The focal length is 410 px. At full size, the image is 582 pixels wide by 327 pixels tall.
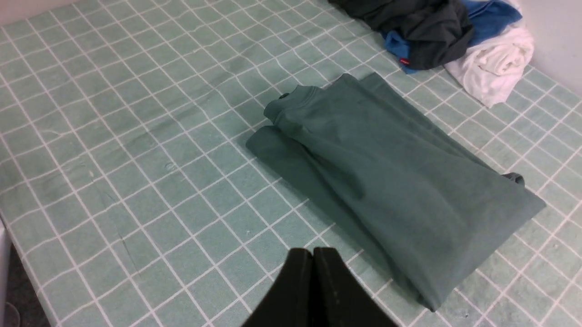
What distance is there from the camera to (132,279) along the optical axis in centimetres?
45.8

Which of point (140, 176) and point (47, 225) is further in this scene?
point (140, 176)

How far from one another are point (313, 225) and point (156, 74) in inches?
13.86

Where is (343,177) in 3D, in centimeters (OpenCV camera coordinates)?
(5.2, 0.8, 49.7)

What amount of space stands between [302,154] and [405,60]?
0.937 ft

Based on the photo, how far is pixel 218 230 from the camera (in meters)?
0.500

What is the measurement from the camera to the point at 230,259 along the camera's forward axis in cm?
48.0

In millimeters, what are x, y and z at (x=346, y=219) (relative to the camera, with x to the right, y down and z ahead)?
(56, 59, 498)

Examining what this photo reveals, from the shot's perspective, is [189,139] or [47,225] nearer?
[47,225]

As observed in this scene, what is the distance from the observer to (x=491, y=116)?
0.647 meters

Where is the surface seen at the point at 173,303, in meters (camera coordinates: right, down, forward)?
(-0.136, 0.142, 0.446)

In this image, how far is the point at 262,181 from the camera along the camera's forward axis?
0.546m

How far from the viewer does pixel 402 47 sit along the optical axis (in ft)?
2.290

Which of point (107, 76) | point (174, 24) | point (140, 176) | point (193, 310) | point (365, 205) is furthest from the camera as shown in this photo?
point (174, 24)

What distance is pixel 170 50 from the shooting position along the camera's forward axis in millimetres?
681

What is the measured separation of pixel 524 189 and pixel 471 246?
122mm

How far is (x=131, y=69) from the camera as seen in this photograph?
0.649 m

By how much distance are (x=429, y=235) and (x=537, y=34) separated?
47.3cm

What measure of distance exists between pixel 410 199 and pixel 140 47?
1.629ft

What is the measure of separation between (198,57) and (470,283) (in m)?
0.519

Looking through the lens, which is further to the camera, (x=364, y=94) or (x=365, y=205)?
(x=364, y=94)

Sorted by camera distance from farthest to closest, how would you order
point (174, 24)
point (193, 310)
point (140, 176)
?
point (174, 24), point (140, 176), point (193, 310)

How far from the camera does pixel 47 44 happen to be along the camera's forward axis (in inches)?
26.21
